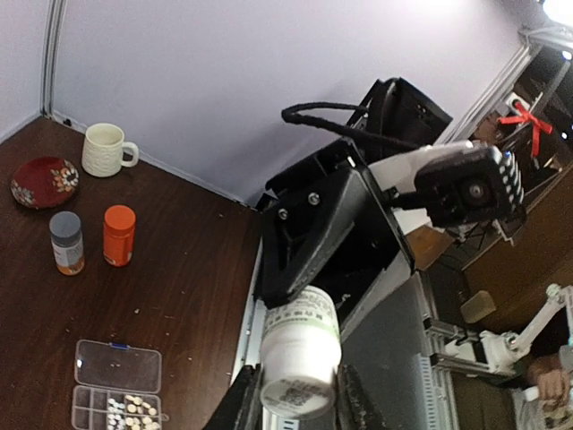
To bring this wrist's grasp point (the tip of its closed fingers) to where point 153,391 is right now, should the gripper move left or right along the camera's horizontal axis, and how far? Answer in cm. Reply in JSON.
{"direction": "left", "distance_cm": 20.9}

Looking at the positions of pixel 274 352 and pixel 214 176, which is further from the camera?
pixel 214 176

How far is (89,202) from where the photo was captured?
52.5 centimetres

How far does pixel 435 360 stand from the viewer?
669 millimetres

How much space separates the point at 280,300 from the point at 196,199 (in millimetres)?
616

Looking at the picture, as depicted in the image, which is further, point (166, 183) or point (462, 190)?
point (166, 183)

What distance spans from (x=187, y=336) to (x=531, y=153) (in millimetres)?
688

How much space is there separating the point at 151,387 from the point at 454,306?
8.476 feet

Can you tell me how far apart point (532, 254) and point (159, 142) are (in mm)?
2820

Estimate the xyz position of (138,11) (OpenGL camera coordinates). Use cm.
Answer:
(-35.0, 47.5, -49.6)

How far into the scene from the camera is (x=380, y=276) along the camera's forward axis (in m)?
0.148

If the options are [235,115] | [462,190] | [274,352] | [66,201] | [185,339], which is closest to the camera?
[274,352]

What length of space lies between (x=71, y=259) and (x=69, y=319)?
96 mm

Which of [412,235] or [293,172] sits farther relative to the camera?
[412,235]

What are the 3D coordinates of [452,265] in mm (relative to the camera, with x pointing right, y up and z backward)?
(1629, -431, -2805)

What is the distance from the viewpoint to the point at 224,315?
0.521m

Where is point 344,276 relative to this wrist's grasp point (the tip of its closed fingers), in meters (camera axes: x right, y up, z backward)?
(0.028, 0.022, -0.082)

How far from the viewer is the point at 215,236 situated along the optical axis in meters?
0.638

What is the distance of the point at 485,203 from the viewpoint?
128 millimetres

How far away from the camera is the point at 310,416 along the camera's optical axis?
8.6cm

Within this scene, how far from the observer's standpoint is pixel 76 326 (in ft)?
1.205

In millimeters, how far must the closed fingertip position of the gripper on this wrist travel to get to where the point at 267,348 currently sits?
15

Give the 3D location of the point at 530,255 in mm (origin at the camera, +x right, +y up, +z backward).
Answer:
(2069, -280, -2082)

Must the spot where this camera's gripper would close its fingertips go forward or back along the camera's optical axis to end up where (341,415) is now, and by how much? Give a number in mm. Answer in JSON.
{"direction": "back", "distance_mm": 28}

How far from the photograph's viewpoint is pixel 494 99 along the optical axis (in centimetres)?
53.9

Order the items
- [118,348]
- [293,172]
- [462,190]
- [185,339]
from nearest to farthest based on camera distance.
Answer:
[462,190] < [293,172] < [118,348] < [185,339]

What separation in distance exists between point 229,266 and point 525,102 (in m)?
0.746
